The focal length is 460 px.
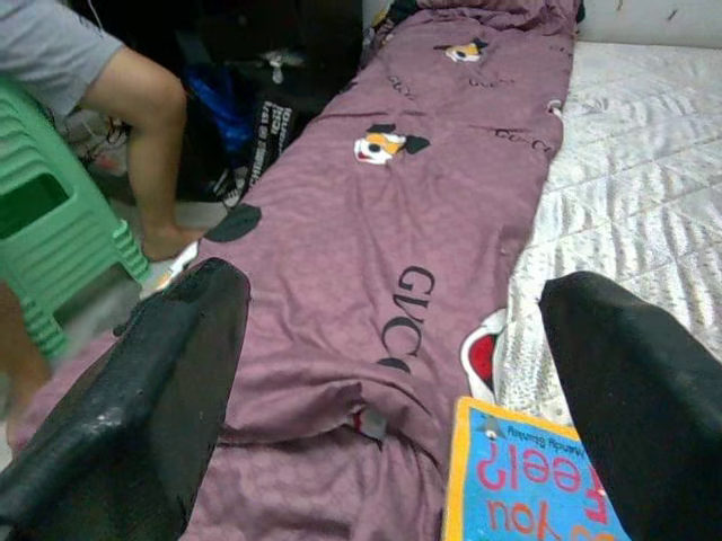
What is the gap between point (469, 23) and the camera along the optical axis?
1.176m

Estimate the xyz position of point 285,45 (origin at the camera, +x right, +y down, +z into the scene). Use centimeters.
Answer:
(-18.5, -54.2, 113.0)

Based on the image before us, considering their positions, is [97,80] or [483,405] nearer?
[483,405]

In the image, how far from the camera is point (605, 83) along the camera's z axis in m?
0.989

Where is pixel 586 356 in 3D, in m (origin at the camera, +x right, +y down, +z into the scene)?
(0.042, 0.017, 0.085)

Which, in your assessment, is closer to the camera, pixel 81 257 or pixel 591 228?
pixel 591 228

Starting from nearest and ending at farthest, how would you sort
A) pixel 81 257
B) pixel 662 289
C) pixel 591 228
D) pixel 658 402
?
pixel 658 402, pixel 662 289, pixel 591 228, pixel 81 257

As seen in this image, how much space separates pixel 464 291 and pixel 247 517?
305 millimetres

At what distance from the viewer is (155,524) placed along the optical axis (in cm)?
6.3

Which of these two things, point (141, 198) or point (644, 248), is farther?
point (141, 198)

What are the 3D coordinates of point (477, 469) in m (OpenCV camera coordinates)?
(0.094, 0.164, 0.368)

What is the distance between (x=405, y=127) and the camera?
32.71 inches

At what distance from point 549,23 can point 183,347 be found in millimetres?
1306

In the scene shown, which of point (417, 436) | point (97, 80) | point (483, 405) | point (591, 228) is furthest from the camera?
point (97, 80)

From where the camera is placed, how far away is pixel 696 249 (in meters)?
0.590

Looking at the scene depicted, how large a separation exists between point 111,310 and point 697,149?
1252 mm

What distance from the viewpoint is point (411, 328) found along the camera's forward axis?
47.0cm

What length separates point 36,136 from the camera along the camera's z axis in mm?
890

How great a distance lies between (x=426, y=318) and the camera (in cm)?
48.6

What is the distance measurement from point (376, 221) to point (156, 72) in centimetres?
62.6

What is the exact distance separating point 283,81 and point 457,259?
868mm

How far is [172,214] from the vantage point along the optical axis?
1.146 meters

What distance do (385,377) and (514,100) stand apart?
27.80 inches
